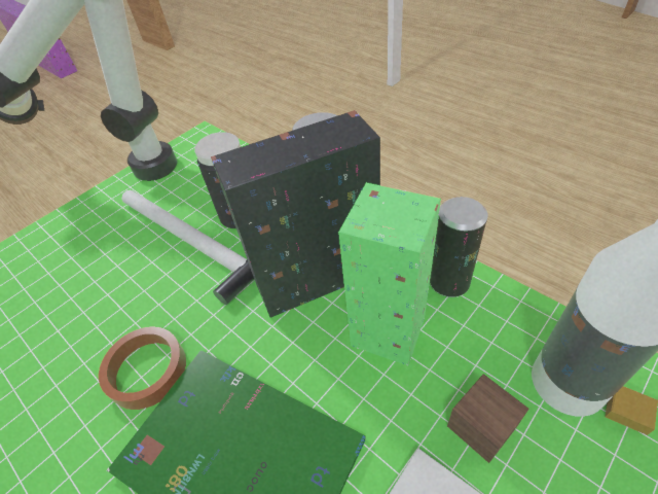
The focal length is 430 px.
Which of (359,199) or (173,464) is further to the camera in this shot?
(173,464)

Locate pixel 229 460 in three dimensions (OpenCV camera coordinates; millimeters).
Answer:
(-102, 219, 446)

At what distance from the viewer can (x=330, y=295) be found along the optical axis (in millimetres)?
586

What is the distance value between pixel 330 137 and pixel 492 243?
1233 mm

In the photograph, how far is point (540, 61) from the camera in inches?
91.94

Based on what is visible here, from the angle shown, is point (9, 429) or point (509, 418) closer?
point (509, 418)

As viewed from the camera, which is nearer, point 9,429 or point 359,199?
point 359,199

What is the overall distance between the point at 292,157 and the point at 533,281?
1.22 metres

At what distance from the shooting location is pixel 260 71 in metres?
2.54

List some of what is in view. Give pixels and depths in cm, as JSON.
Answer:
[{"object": "box", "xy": [298, 204], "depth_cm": 45.5}, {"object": "cube", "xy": [486, 417], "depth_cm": 41.4}]

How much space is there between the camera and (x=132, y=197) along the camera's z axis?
723 mm

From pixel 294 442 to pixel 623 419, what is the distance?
1.098ft

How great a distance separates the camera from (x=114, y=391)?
0.50 m

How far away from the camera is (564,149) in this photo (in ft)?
6.01

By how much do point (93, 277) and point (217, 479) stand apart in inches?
14.56

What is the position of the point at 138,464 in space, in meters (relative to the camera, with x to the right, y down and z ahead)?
(-0.198, 0.226, 0.452)

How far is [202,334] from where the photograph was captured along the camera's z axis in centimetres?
56.3

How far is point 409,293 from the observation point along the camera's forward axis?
15.93 inches
